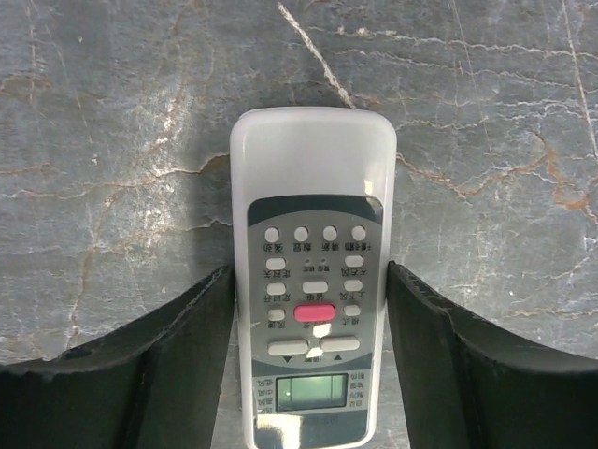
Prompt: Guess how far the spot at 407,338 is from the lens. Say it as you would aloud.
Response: eleven centimetres

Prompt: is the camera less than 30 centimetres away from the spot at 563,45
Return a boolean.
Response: true

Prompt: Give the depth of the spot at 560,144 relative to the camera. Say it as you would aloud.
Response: fifteen centimetres

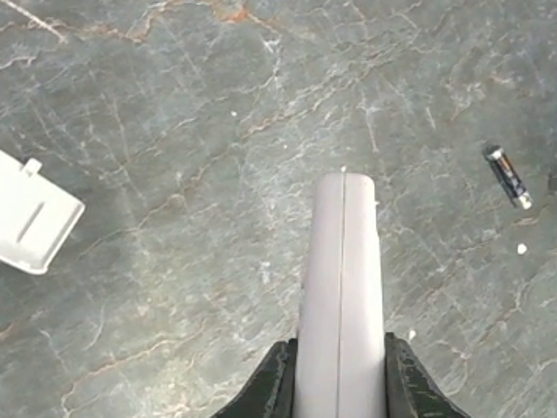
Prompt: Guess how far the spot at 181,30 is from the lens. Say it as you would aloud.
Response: thirty-one centimetres

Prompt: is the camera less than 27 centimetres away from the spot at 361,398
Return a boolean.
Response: true

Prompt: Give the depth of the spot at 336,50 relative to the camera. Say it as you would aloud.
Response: thirty-four centimetres

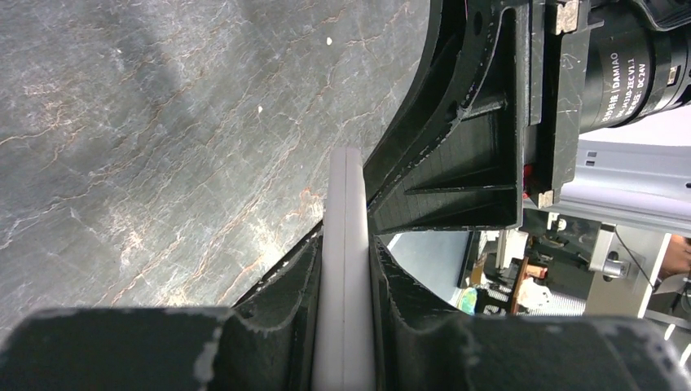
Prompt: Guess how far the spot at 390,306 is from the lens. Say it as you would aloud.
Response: eight centimetres

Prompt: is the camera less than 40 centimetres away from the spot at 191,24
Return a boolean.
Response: true

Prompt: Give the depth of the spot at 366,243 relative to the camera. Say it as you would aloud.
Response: twelve centimetres

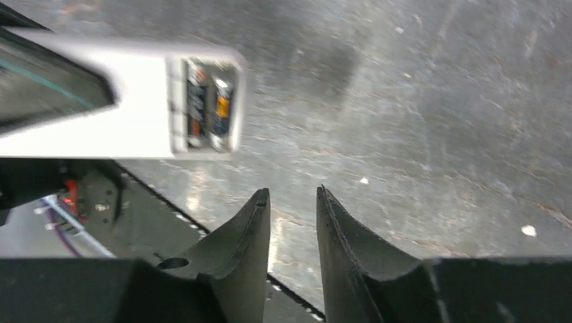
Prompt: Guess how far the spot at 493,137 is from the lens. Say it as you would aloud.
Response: nineteen centimetres

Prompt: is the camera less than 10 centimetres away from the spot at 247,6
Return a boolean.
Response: false

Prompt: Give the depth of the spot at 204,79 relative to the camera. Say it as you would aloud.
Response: fifteen centimetres

